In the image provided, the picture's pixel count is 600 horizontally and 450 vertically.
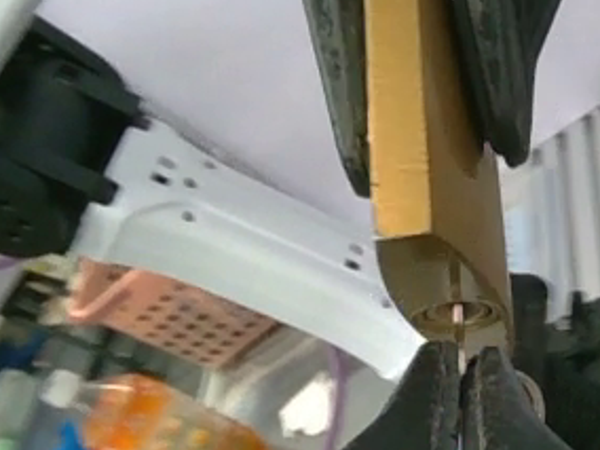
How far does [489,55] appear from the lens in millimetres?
148

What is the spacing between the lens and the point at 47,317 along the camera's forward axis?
13.549 feet

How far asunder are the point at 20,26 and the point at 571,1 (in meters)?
0.458

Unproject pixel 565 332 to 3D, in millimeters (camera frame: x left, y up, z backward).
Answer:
(-187, -76, -623)

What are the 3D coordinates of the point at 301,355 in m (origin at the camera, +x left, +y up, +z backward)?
(-0.005, -0.134, -0.945)

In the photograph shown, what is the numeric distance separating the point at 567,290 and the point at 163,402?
376 millimetres

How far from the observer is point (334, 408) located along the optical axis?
832 mm

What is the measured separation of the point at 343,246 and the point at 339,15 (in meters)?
0.335

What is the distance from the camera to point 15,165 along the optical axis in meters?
0.426

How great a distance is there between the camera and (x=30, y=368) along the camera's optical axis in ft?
13.602

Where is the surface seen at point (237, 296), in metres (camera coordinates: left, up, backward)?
(0.029, -0.037, -0.483)

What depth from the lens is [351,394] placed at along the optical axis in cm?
83.3

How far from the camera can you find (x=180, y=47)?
31.02 inches

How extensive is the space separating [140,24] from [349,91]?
2.138ft

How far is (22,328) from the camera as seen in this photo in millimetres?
4251

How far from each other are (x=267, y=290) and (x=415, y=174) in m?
0.356

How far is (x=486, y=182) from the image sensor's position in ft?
0.499

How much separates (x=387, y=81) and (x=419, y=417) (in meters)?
0.053
